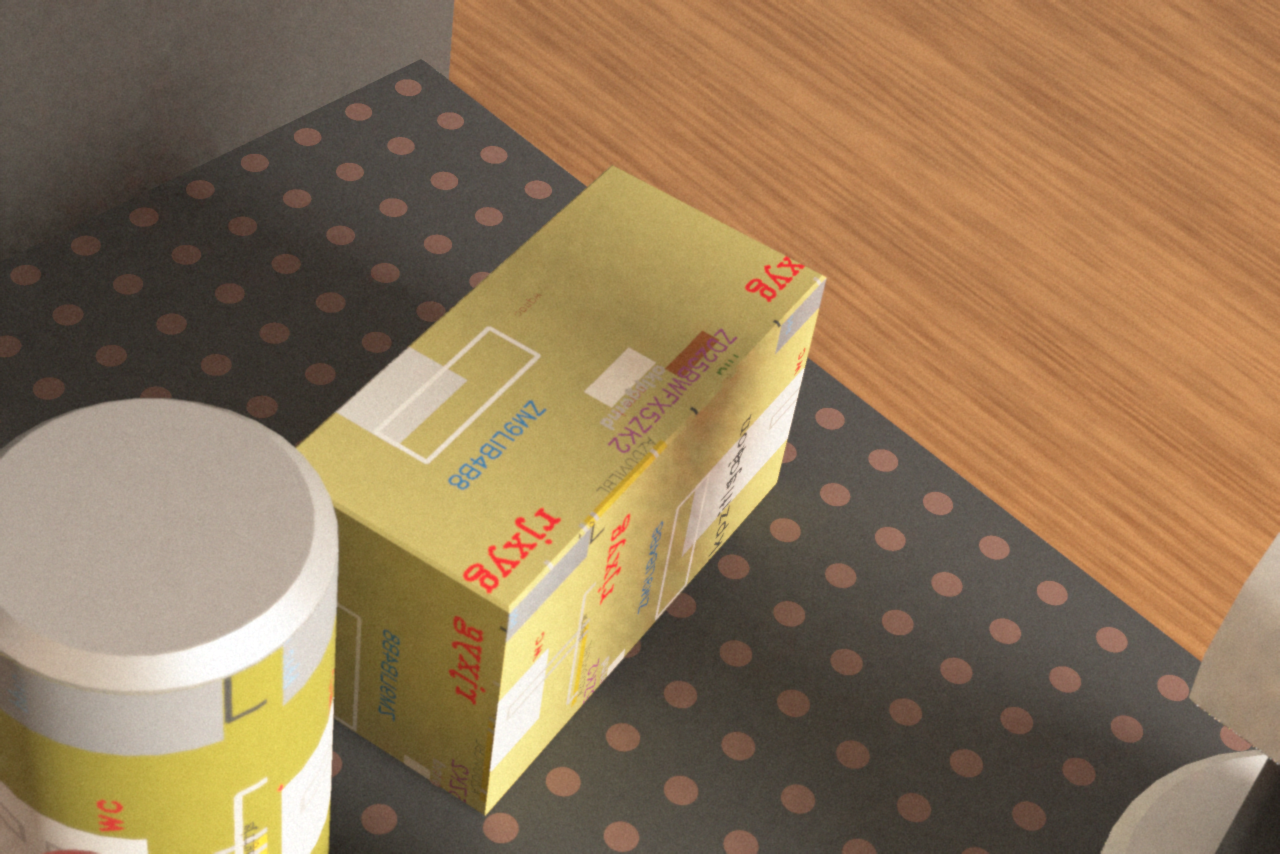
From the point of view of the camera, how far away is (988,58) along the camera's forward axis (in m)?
1.924

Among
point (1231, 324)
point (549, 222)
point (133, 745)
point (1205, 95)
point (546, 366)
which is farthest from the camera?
point (1205, 95)

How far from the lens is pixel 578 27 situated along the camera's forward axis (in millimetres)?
1886

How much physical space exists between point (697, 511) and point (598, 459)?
0.057 meters

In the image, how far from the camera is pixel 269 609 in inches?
14.96

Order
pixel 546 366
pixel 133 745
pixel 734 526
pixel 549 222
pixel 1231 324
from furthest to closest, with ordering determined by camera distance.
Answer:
pixel 1231 324 > pixel 734 526 > pixel 549 222 > pixel 546 366 > pixel 133 745

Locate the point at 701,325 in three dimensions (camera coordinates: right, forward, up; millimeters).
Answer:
(14, 509, 23)

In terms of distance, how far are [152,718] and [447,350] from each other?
0.140m

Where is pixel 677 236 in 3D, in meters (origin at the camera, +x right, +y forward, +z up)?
(0.009, 0.529, 0.044)

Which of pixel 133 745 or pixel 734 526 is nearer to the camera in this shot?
pixel 133 745

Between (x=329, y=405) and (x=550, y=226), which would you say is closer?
(x=550, y=226)

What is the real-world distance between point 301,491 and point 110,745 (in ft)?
0.178

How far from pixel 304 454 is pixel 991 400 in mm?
1218

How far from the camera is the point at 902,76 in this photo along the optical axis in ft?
6.210

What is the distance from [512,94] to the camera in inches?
71.51

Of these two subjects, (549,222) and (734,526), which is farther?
(734,526)

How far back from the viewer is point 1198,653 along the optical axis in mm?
1503

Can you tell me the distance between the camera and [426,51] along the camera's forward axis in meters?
0.680

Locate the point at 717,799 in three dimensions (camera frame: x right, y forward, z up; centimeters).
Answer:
(1.7, 51.1, -8.4)

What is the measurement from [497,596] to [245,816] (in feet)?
0.228

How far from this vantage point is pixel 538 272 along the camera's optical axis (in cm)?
51.5

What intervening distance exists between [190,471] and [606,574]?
4.70 inches

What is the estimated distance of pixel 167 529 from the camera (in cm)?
38.9
